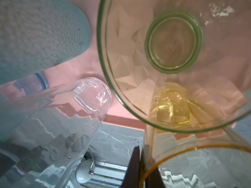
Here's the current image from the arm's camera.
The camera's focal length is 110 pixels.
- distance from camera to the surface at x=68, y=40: 10.8 centimetres.
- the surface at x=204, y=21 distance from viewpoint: 10.4 centimetres.
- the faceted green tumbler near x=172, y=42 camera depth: 12.0 centimetres.
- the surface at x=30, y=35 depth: 7.3 centimetres.
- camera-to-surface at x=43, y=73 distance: 19.2 centimetres.
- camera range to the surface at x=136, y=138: 19.4 centimetres.
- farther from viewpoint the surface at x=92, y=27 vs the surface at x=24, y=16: The surface at x=92, y=27.
